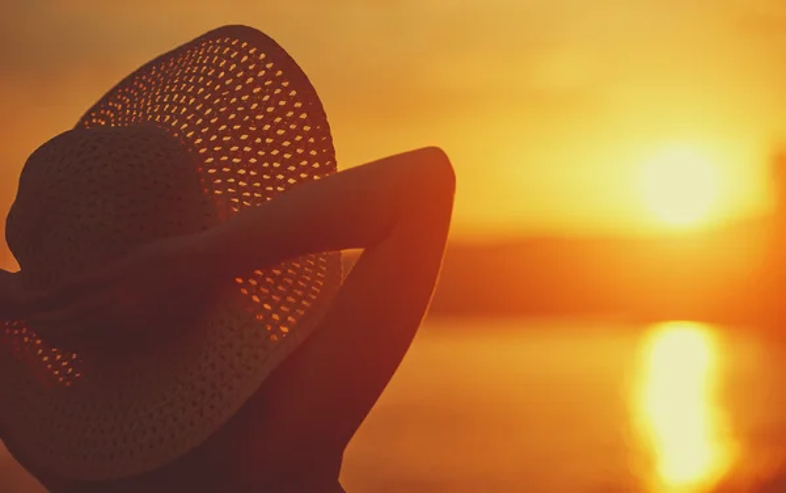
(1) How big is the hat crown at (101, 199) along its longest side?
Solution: 0.18 metres.
